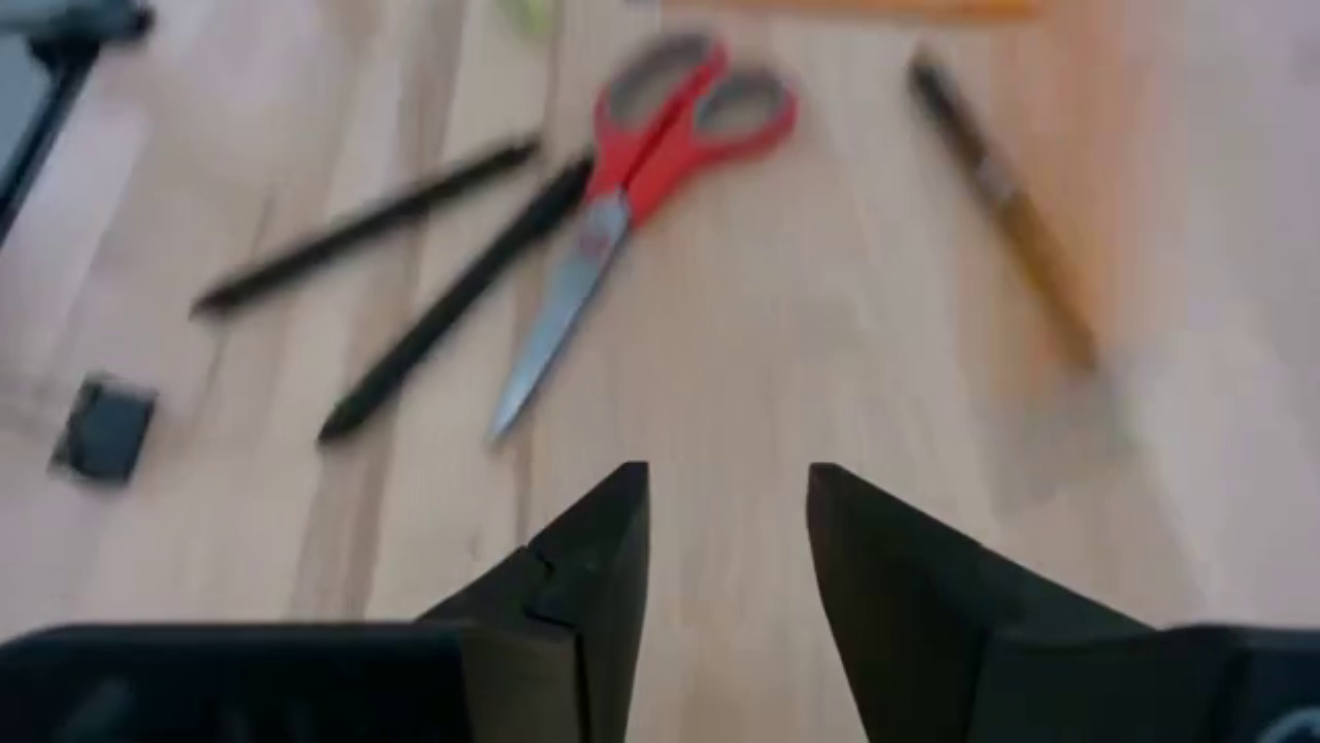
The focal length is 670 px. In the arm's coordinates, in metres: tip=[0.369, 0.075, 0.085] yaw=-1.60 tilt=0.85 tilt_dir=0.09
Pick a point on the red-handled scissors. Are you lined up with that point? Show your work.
Red-handled scissors: pixel (617, 176)
Spot straight below the gripper: (740, 588)
Offset right in the picture ≈ -0.038 m
Offset up in the picture ≈ 0.147 m
Picture right, in the arm's axes = (cos(yaw), sin(yaw)) = (cos(-1.60), sin(-1.60)) = (-0.029, -1.000)
Picture up, in the arm's axes = (-sin(yaw), cos(yaw)) = (1.000, -0.029)
Move = offset right × picture right + offset up × picture up = -0.038 × (-0.029, -1.000) + 0.147 × (1.000, -0.029) = (0.148, 0.034) m
New position = tip + move = (0.369, 0.075) + (0.148, 0.034) = (0.517, 0.109) m
Length of the move = √(0.148² + 0.034²) = 0.152 m
Lined up (within 0.02 m)? 0.152 ≥ 0.02, so no
